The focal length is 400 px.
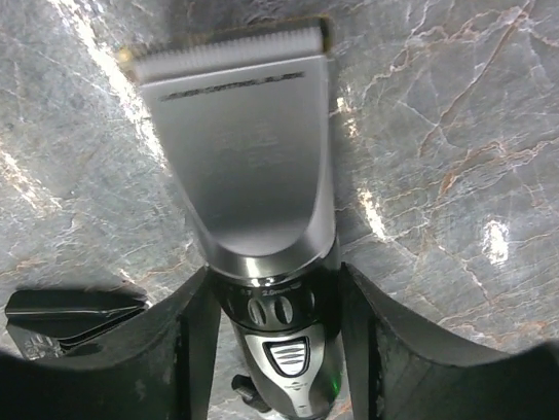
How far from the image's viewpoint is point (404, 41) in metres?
0.11

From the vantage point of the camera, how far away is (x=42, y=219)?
0.441ft

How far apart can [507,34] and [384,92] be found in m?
0.04

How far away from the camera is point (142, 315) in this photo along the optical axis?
95mm

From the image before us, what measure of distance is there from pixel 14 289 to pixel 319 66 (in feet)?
0.47

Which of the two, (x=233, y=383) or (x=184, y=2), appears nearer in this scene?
(x=184, y=2)

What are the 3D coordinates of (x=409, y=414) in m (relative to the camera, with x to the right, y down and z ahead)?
(0.021, 0.034, 0.065)

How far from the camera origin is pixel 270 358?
0.13 m

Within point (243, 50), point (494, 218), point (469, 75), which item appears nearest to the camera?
point (243, 50)

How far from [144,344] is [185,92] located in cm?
5.3

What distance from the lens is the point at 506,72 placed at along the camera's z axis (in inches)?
4.52

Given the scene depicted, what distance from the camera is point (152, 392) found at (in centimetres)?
6.8

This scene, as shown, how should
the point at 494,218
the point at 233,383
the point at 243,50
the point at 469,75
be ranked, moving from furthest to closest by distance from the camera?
the point at 233,383
the point at 494,218
the point at 469,75
the point at 243,50

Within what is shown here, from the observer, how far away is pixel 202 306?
110 mm

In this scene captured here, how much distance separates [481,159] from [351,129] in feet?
0.16

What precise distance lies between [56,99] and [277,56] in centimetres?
6.4

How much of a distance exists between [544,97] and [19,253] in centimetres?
18.2

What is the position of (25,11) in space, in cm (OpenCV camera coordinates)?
(-6.0, -4.7, 9.6)

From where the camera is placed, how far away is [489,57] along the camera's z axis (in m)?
0.11

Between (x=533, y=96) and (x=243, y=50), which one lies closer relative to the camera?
(x=243, y=50)

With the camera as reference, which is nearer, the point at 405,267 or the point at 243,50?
the point at 243,50

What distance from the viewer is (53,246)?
5.61 inches

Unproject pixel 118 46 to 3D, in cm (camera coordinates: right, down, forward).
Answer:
(-4.1, -4.1, 10.2)
